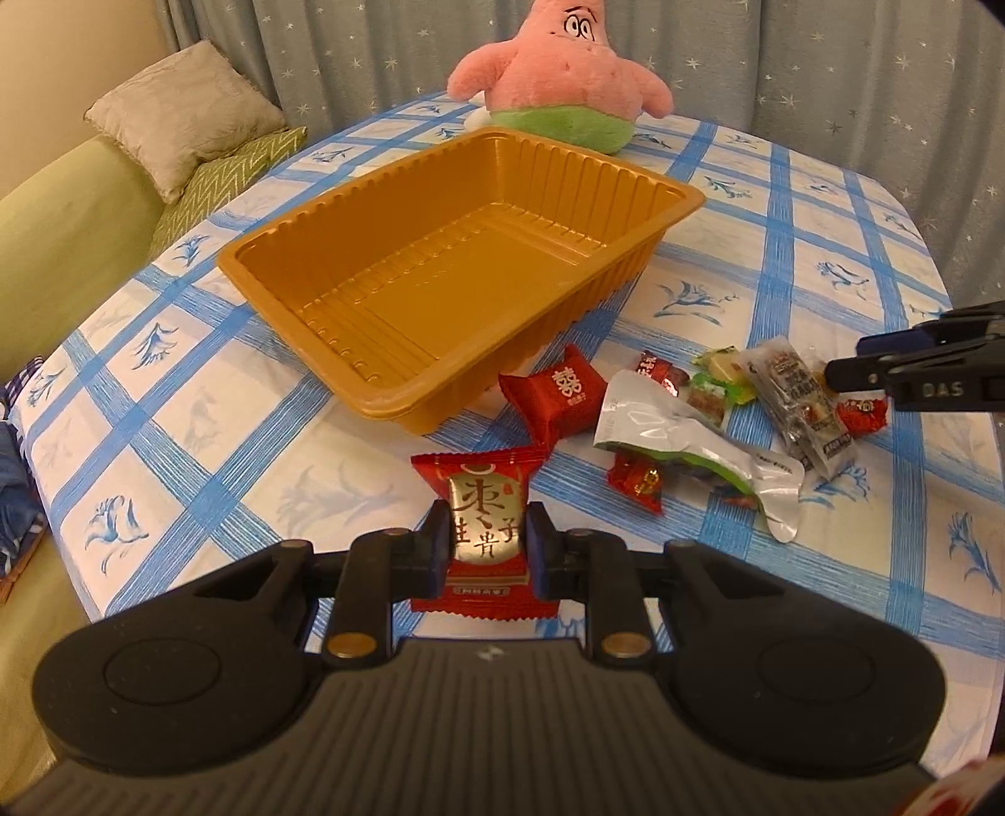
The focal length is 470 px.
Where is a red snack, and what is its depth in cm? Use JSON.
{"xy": [559, 400], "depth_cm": 21.8}
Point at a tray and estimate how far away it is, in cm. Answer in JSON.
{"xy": [416, 282], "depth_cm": 33.2}
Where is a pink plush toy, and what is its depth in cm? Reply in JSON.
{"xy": [556, 80], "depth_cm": 37.5}
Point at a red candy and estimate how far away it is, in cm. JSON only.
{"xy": [664, 372], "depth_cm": 23.9}
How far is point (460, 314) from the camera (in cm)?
30.5
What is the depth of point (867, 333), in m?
0.272
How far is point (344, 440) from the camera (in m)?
0.245
